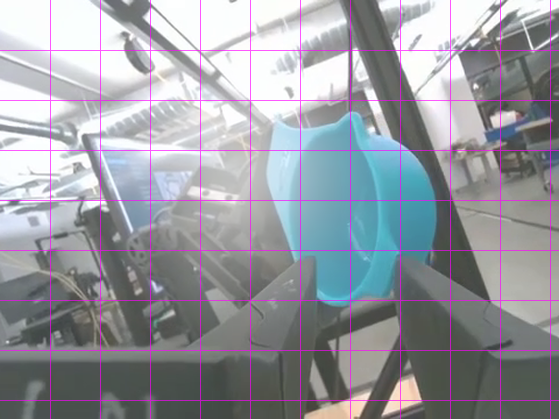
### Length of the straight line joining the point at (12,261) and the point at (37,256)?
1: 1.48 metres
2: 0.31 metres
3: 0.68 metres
2

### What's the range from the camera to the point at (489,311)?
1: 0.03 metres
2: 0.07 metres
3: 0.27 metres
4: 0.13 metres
2

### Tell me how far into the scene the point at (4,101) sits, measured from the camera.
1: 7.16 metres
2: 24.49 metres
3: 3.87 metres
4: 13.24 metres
3

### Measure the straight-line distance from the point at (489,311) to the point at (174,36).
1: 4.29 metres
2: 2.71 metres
2

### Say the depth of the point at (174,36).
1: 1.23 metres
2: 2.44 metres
2

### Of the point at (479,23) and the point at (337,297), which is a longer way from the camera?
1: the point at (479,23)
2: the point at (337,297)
1

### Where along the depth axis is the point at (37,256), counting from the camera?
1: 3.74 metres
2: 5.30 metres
2

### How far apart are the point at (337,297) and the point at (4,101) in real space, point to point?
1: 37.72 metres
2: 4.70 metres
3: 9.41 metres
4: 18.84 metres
2

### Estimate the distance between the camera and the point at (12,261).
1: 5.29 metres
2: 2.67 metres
1

